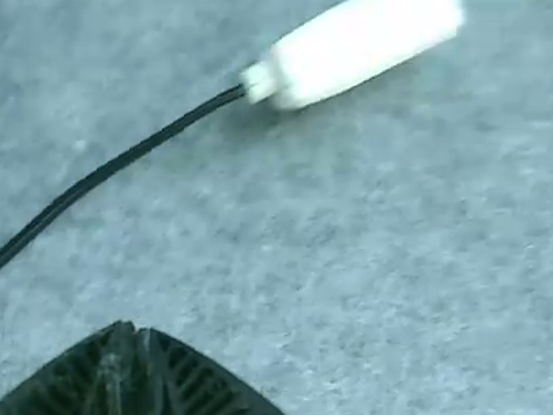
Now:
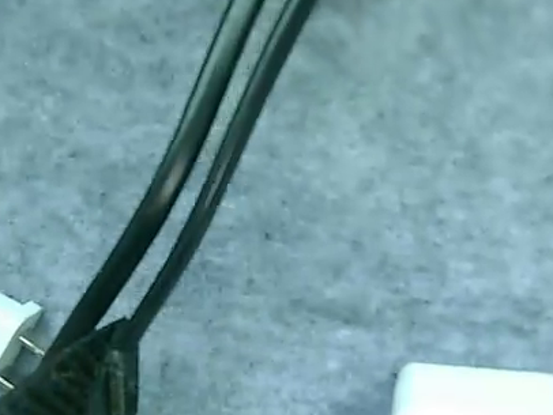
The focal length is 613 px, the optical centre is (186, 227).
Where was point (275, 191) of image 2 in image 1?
out of view
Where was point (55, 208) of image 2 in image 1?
out of view
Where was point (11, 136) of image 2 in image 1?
out of view
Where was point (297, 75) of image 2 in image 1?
out of view
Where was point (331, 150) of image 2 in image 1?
out of view
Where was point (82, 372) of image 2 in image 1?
on the gripper
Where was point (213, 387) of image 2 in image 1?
out of view
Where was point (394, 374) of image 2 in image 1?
out of view
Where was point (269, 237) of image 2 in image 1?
out of view
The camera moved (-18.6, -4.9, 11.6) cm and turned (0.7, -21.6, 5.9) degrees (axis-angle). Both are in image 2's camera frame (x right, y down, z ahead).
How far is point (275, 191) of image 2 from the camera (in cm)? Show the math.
Same point in image 1: out of view, so can't triangulate
Depth by eye ≈ 12.9 cm
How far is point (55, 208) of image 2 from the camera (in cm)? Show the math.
Same point in image 1: out of view, so can't triangulate
Depth by eye ≈ 14.4 cm
